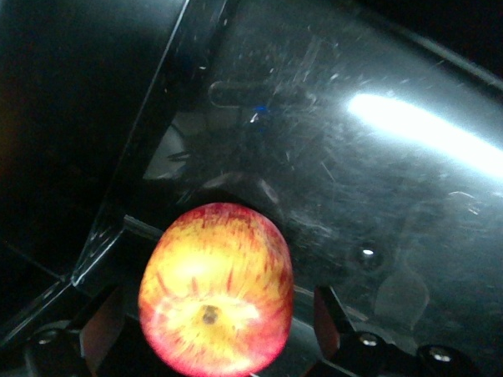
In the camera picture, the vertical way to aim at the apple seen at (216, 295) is up.
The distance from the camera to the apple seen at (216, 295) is 120 mm.
